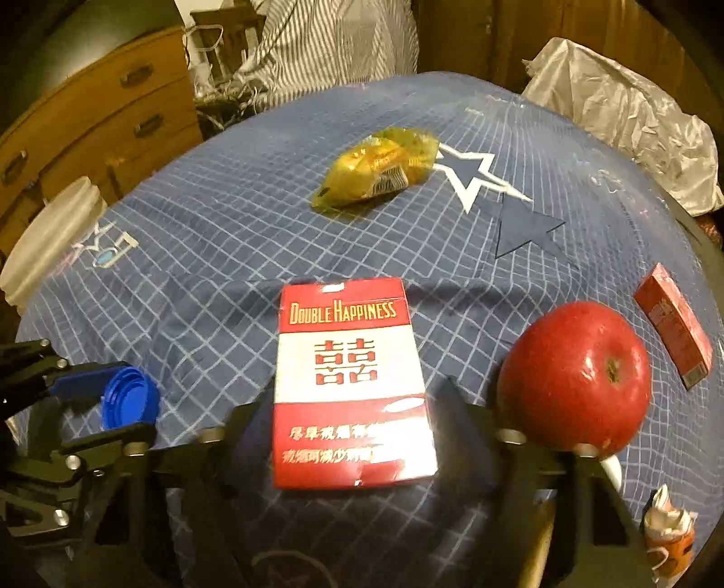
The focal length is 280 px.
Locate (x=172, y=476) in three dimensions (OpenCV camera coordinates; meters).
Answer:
(-0.054, 0.047, 0.055)

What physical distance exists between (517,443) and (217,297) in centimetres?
16.2

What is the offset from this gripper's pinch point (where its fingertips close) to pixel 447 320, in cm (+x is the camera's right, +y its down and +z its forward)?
(4.4, -3.1, 1.5)

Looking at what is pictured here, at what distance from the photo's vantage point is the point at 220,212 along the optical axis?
197 mm

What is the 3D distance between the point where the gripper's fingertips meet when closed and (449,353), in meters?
0.045

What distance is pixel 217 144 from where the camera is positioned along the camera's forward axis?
28.3 centimetres

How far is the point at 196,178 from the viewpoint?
0.763 ft

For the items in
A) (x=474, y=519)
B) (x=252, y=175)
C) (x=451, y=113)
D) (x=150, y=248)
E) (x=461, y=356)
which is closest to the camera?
(x=474, y=519)

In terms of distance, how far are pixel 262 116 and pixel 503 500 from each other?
19.22 inches

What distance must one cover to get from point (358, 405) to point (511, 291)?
4.66 inches

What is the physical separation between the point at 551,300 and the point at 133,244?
0.332 m

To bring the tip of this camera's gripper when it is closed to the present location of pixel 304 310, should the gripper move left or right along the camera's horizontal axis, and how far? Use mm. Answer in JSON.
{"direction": "left", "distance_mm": 27}

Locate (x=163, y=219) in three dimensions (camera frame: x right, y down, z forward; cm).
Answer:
(-17.9, -8.2, 19.5)

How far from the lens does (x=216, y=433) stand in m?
0.074

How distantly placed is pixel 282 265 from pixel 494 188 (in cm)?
21.3

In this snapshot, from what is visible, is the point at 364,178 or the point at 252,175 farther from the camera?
the point at 252,175

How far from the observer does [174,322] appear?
5.40 inches

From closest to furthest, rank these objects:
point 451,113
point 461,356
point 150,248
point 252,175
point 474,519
point 474,519
point 461,356
point 150,248
point 252,175
point 451,113

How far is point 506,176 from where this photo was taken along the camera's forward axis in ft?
0.832

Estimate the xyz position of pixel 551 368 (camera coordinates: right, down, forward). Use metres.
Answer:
(0.068, 0.021, 0.082)

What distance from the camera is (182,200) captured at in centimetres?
21.1

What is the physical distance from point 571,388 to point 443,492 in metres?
0.067

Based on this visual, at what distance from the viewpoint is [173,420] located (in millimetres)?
108

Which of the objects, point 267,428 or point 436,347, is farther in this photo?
point 436,347

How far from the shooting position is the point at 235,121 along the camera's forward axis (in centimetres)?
75.5

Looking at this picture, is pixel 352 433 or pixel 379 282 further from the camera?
pixel 379 282

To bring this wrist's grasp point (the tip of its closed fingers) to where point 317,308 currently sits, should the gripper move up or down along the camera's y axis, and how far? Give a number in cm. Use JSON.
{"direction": "up", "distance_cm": 3.7}
